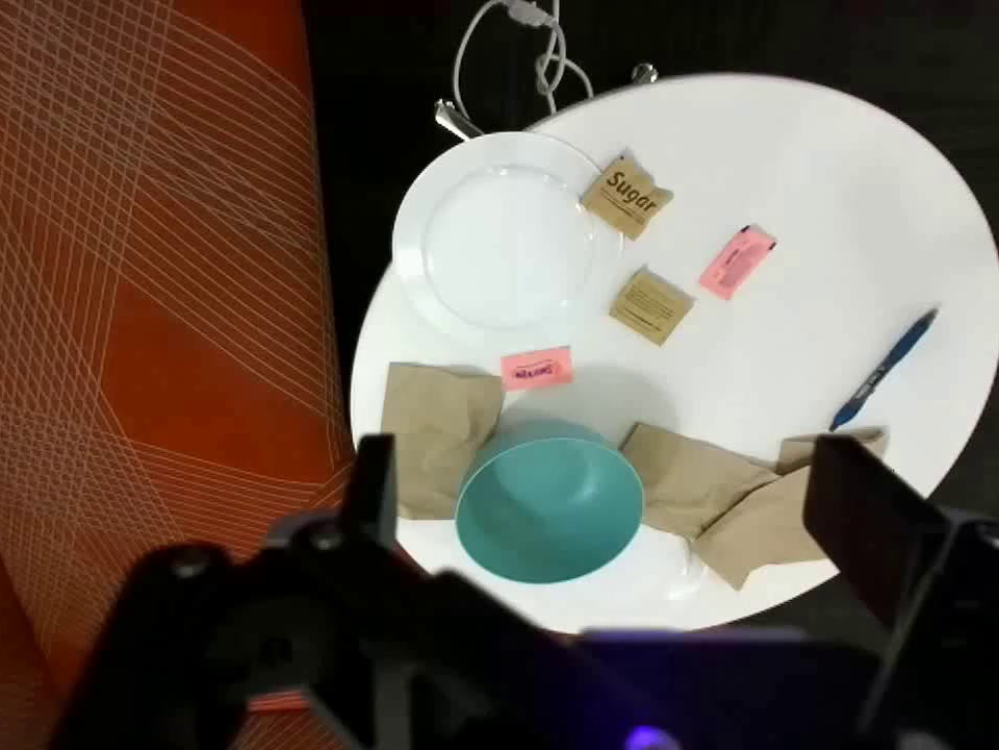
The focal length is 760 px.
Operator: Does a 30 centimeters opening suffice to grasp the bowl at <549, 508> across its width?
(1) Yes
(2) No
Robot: (1)
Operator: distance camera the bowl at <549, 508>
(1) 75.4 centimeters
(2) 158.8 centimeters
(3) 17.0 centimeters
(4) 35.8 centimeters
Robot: (1)
